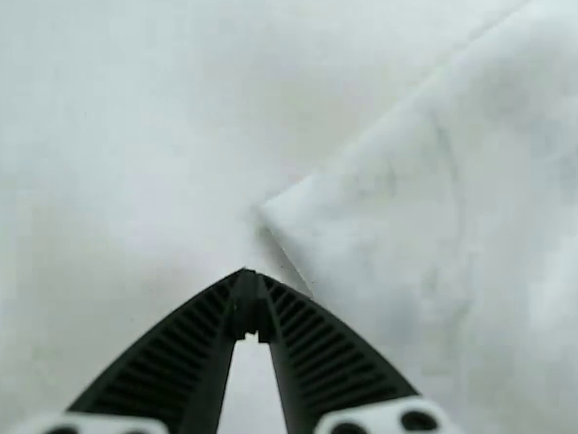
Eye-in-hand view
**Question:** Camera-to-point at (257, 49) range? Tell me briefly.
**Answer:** It's 211 millimetres away.

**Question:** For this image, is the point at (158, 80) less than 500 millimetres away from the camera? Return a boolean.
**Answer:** True

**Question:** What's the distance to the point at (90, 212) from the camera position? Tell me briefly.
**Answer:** Depth: 214 millimetres.

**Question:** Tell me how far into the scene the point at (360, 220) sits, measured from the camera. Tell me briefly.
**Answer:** 193 millimetres, roughly.

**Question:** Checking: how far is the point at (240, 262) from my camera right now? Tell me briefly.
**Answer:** Approximately 200 millimetres.

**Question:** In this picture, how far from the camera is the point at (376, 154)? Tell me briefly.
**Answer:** About 195 millimetres from the camera.

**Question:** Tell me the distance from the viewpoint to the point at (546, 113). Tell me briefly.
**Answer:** 187 millimetres, roughly.

